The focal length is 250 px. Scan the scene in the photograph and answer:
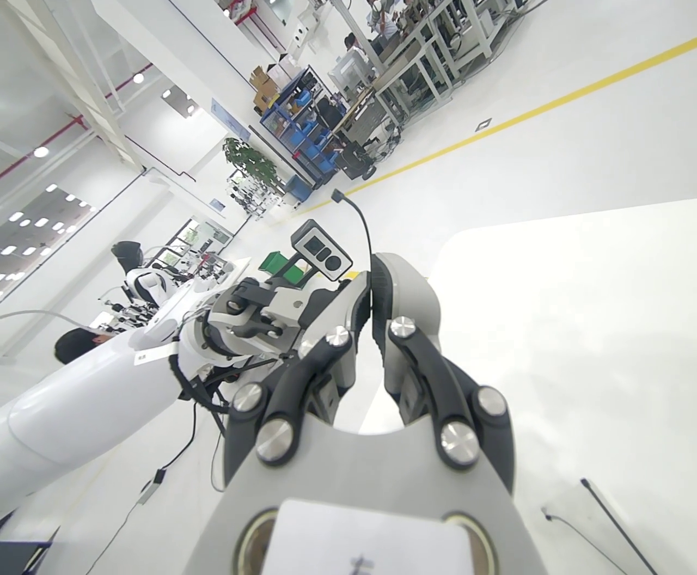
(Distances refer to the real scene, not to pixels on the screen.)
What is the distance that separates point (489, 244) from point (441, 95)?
3.68 m

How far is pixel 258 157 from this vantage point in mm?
4918

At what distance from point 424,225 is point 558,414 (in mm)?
1704

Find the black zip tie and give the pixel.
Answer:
[370, 245]

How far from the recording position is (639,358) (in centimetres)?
24.2

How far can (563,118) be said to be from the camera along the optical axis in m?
1.55

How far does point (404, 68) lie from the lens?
121.70 inches

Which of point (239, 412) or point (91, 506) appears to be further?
point (91, 506)

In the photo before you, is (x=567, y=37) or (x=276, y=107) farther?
(x=276, y=107)

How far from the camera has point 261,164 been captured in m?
4.97

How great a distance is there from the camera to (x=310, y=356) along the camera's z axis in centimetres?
7.9

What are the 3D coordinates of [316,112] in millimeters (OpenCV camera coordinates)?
(-853, -2521, 3912)

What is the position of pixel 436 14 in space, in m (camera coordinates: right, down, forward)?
(0.765, -2.903, 2.773)

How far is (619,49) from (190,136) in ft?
24.32

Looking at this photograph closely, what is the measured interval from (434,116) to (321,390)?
372.5 centimetres

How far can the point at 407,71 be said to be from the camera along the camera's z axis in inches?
134.46

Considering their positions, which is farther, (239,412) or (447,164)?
(447,164)

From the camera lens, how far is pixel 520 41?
8.730 feet
